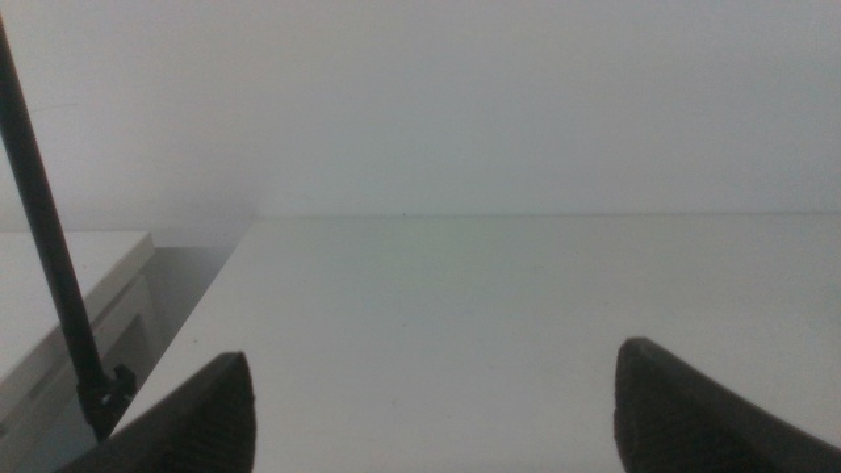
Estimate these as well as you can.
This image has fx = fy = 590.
Could you work out how far sideways the hand must move to line up with the thin dark rod at column 53, row 264?
(A) right 28.0 cm
(B) left 28.0 cm
Answer: (B) left 28.0 cm
I want to know how far the thin dark rod at column 53, row 264 is from the camera.
(A) 24.8 cm
(B) 44.9 cm
Answer: (B) 44.9 cm
